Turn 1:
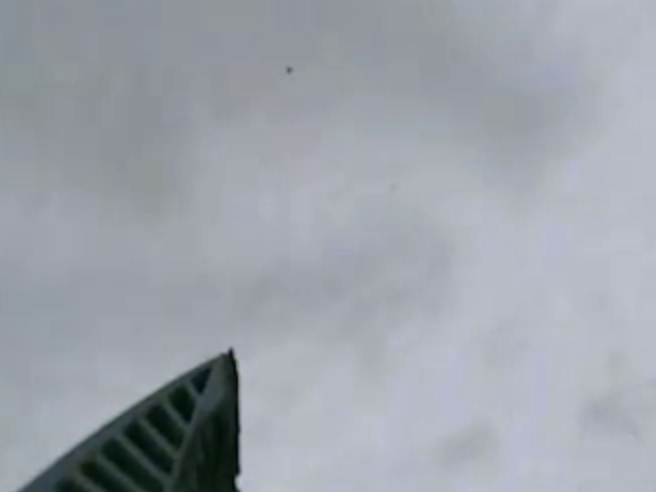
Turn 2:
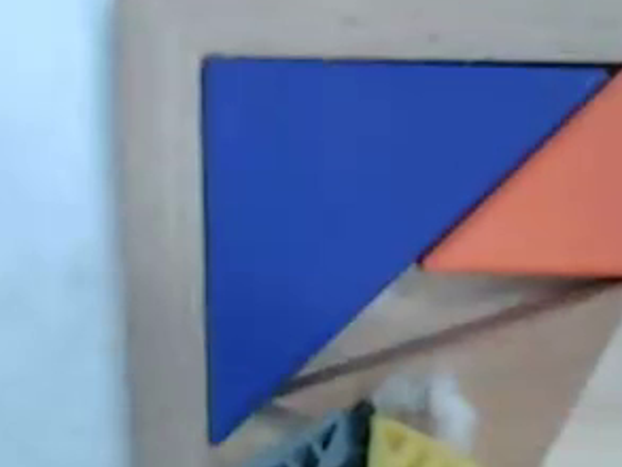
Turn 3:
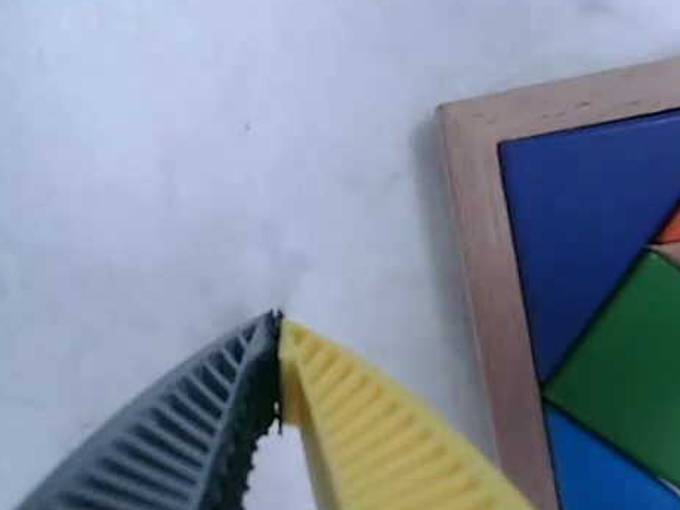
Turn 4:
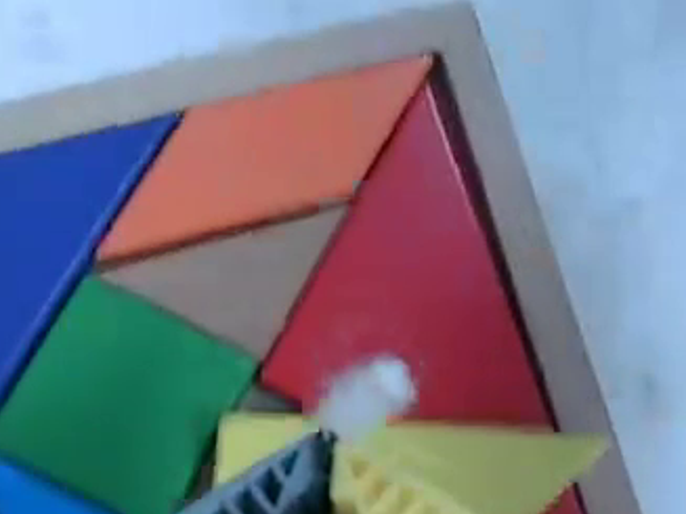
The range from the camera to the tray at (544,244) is 182 mm.
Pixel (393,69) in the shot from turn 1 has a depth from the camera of 146 mm.
